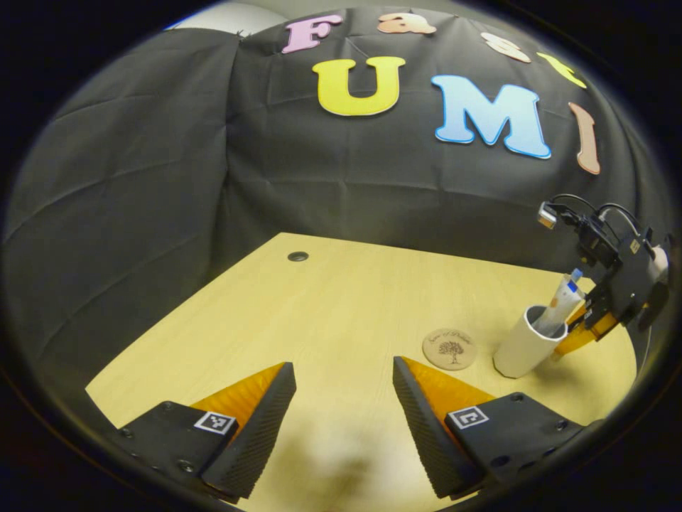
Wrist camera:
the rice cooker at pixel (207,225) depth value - No rice cooker in this image.
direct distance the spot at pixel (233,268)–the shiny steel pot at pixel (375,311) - Not in the image.
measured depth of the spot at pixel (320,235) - 84.8 centimeters.
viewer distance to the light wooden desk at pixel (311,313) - 42.7 centimeters.
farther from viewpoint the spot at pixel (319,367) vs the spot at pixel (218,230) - The spot at pixel (218,230).
